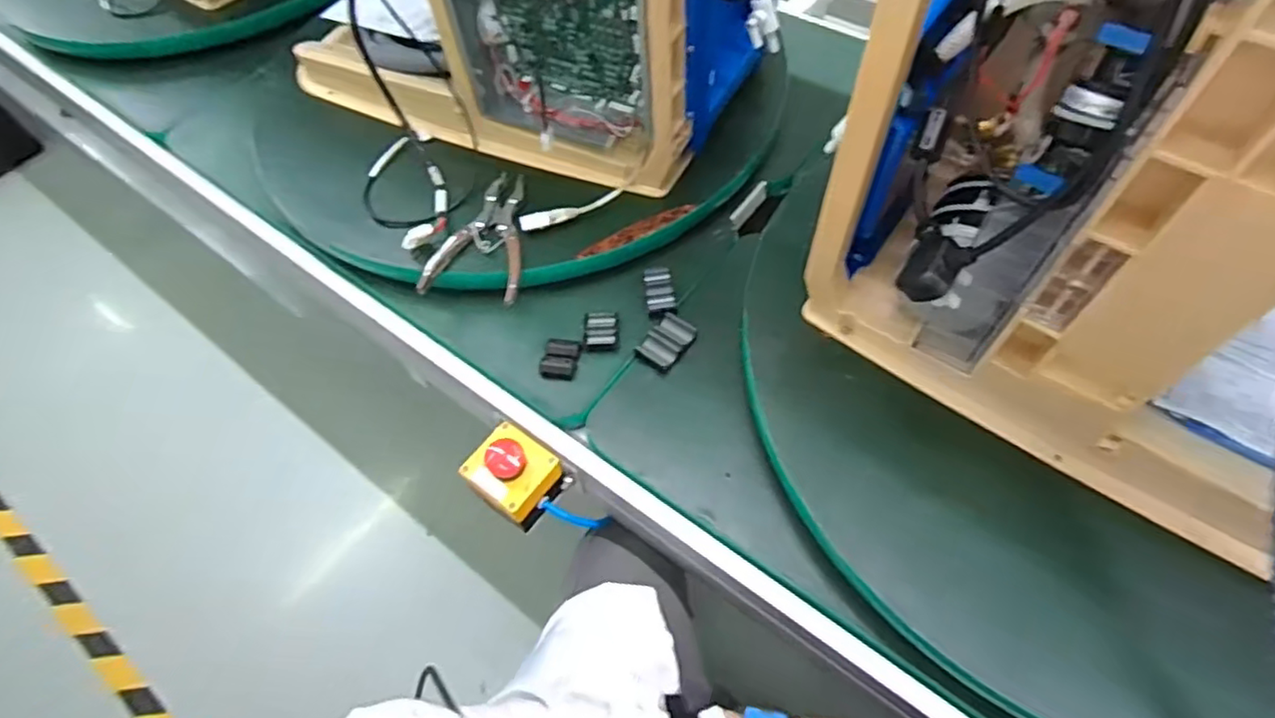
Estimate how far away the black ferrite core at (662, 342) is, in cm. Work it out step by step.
Edge pixels: (684, 319), (650, 365)
Actual size ~ 6.1 cm
Size in pixels = sqrt((684 - 650)**2 + (365 - 319)**2) = 57 px
Focal length ~ 650 px
Distance from the camera = focal length * actual size / size in pixels = 650 * 6.1 / 57 = 69.6 cm
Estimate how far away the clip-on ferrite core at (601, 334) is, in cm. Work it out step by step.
Edge pixels: (601, 311), (601, 351)
Actual size ~ 4.3 cm
Size in pixels = 351 - 311 = 40 px
Distance from the camera = focal length * actual size / size in pixels = 650 * 4.3 / 40 = 69.9 cm
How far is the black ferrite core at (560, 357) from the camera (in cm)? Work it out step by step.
Edge pixels: (540, 360), (578, 360)
Actual size ~ 4.1 cm
Size in pixels = 578 - 540 = 38 px
Distance from the camera = focal length * actual size / size in pixels = 650 * 4.1 / 38 = 70.1 cm
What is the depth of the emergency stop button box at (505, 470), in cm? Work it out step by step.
Edge pixels: (466, 457), (540, 515)
Actual size ~ 9.7 cm
Size in pixels = sqrt((540 - 466)**2 + (515 - 457)**2) = 94 px
Distance from the camera = focal length * actual size / size in pixels = 650 * 9.7 / 94 = 67.1 cm
